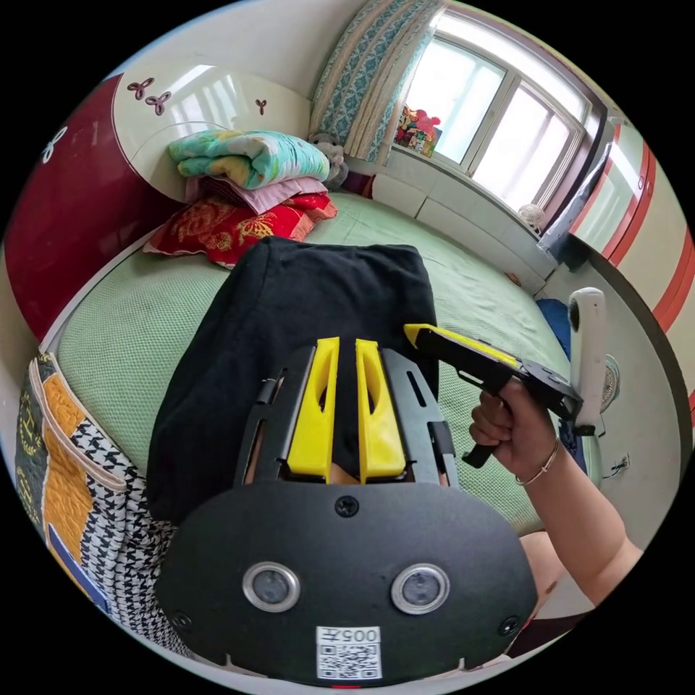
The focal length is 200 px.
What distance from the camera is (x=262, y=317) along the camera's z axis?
0.228 metres

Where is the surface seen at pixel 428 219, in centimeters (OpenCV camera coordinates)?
(72.3, -125.3, 161.3)

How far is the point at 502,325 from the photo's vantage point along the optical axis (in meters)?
0.895

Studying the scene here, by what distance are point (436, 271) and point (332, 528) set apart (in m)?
1.162

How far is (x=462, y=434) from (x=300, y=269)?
20.86 inches

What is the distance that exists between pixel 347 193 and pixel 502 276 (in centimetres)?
167.4

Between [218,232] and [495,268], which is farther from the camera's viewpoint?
[495,268]

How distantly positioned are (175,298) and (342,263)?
18.16 inches

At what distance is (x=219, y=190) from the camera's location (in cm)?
48.4

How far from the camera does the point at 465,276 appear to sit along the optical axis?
1165mm

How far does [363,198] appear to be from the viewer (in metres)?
1.477

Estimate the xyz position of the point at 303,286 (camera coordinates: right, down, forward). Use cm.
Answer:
(-7.3, -10.0, 29.5)

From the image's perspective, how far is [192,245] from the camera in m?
0.494

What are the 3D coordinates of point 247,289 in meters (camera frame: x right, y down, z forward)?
(-0.132, -0.079, 0.232)

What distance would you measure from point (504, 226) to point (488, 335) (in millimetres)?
1659

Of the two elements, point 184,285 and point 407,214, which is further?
point 407,214

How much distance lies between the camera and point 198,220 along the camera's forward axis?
19.05 inches

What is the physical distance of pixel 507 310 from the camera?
1097 millimetres

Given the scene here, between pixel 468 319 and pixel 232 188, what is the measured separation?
1011 mm

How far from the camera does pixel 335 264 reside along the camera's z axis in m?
0.349

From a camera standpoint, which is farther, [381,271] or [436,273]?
[436,273]

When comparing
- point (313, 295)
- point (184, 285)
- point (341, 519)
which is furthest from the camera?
point (184, 285)

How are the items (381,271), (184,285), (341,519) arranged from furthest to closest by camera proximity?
(184,285) → (381,271) → (341,519)
